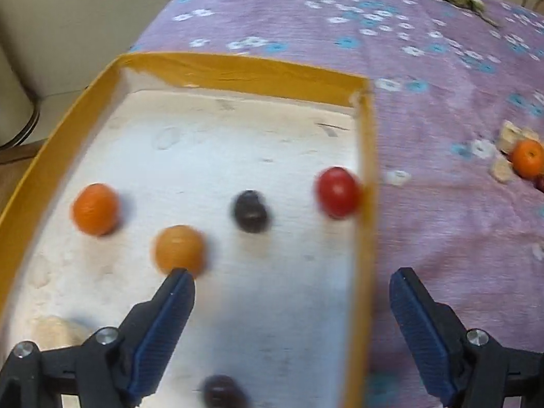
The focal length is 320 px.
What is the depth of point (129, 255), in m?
0.185
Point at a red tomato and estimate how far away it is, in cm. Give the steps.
Position in the image: (337, 186)
Edges: (326, 169), (349, 214)
Apparent size = √((349 - 326)² + (214 - 169)²) = 51 px
Physical size ≈ 3.2 cm
Depth = focal length × physical size / apparent size = 320 × 3.2 / 51 = 20.1 cm
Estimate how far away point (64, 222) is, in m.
0.192
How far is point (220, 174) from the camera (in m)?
0.227
